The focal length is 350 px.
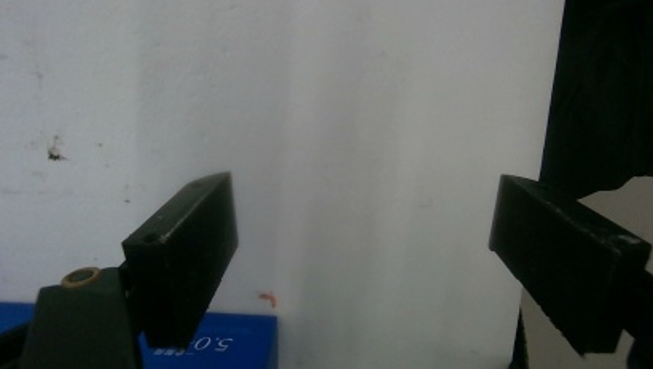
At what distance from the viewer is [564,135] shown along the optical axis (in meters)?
0.294

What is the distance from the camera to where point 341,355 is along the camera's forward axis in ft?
0.664

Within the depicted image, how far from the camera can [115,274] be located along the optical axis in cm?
6.6

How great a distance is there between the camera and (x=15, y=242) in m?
0.189

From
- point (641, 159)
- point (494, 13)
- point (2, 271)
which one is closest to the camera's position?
point (494, 13)

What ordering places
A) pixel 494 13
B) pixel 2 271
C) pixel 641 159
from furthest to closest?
pixel 641 159 → pixel 2 271 → pixel 494 13

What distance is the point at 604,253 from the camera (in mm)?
65

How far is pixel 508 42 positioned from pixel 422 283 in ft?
0.443

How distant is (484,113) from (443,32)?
0.046 m

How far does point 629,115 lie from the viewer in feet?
0.884

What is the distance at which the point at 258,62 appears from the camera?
0.563 ft

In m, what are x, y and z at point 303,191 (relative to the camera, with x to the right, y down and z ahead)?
(-0.012, 0.004, 0.184)

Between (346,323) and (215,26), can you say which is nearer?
(215,26)

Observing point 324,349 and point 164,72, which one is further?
point 324,349

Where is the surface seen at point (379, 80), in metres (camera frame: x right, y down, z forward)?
(0.027, -0.053, 0.173)

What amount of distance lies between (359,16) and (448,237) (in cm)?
12.5

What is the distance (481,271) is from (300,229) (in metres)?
0.105

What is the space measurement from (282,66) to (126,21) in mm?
79

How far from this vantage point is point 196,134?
17.8 centimetres

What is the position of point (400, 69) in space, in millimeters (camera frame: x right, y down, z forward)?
(37, -58, 172)

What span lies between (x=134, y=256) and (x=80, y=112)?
15.1cm

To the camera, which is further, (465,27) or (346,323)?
(346,323)

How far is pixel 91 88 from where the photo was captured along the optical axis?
0.174m
